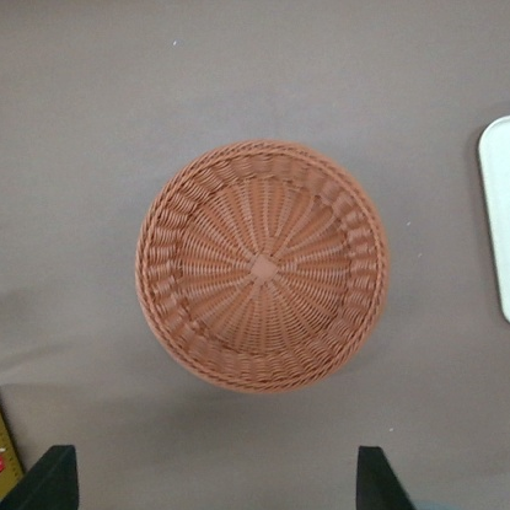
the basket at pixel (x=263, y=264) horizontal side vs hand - right
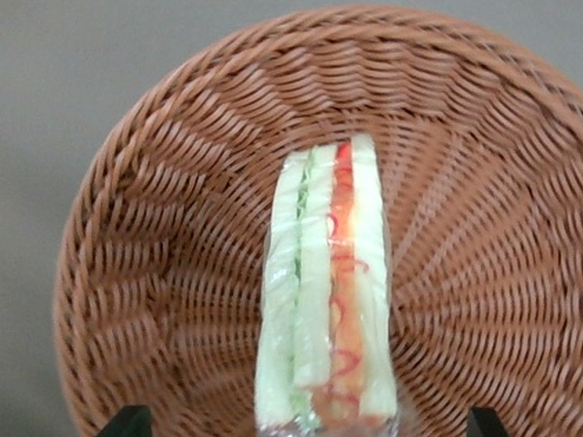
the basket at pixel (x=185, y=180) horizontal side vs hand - left
